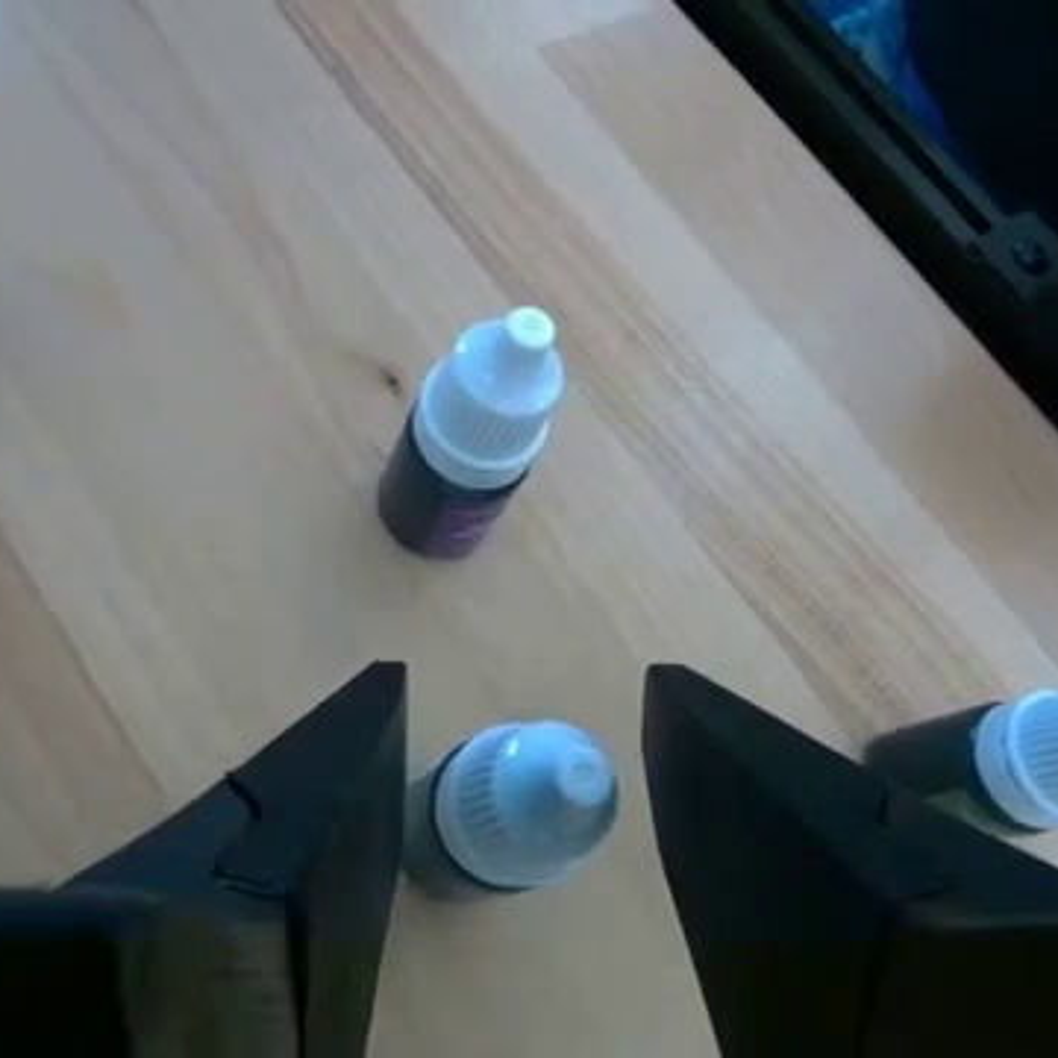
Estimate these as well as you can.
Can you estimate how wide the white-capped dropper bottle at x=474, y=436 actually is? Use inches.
0.7 in
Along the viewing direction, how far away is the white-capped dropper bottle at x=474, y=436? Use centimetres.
12.0 cm
